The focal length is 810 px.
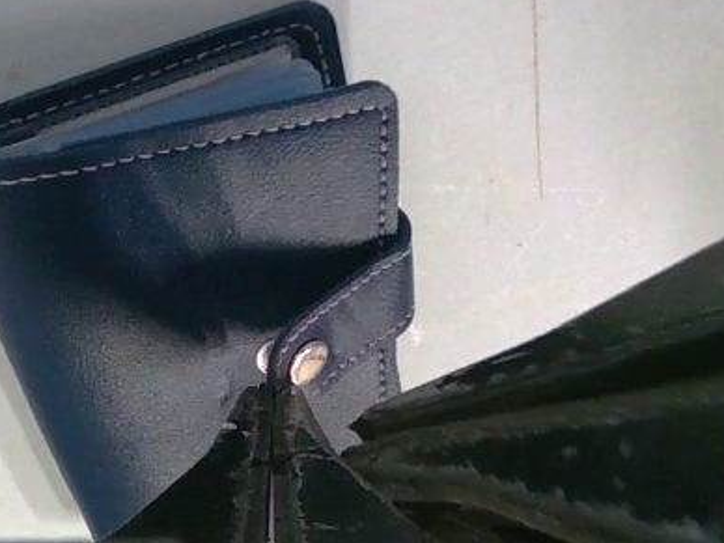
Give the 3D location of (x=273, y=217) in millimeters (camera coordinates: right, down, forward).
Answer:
(-16, -9, 140)

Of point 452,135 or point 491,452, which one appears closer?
point 491,452

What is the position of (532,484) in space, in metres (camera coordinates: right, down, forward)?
(0.016, 0.020, 0.076)

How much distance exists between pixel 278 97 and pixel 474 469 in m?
0.076

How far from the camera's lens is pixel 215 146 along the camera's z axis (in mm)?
130

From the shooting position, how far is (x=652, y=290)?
0.284 feet

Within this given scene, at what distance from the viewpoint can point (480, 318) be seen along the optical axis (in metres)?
0.201

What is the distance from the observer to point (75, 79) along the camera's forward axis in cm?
13.1

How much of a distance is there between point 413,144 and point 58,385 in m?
0.085

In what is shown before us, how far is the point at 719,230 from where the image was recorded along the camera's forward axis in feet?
0.723

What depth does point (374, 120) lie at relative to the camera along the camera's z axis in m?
0.139

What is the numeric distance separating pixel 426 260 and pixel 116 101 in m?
0.080

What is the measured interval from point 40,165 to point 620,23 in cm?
12.1

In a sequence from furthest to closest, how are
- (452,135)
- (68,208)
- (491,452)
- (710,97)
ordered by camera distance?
(710,97) > (452,135) > (68,208) > (491,452)

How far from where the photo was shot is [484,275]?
19.4 cm

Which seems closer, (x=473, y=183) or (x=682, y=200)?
(x=473, y=183)

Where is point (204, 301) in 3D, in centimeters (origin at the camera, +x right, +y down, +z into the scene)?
(-2.8, 0.5, 14.2)

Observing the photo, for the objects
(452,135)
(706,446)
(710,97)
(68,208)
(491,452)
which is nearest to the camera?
(706,446)

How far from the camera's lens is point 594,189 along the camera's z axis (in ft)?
0.638

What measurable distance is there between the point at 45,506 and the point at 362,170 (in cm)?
10.6

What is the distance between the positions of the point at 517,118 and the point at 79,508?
0.124m

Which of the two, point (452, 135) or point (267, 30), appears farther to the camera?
point (452, 135)

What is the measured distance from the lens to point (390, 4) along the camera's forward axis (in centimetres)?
15.0
